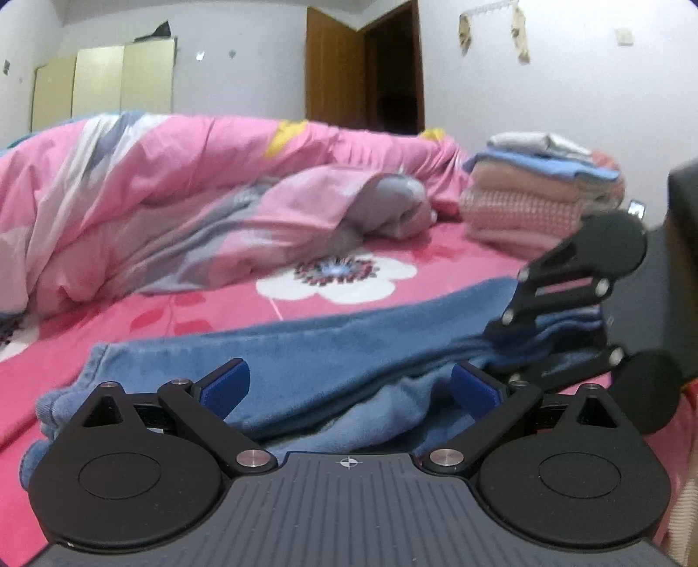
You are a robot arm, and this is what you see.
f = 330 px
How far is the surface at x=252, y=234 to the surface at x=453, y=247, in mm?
About 390 mm.
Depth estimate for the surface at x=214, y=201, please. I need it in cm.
About 47.2 cm.
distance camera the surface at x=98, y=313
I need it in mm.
About 345 mm.
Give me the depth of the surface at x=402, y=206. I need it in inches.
About 22.8 in.
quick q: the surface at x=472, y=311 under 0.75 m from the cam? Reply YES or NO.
YES.
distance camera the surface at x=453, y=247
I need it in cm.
About 63.5 cm.
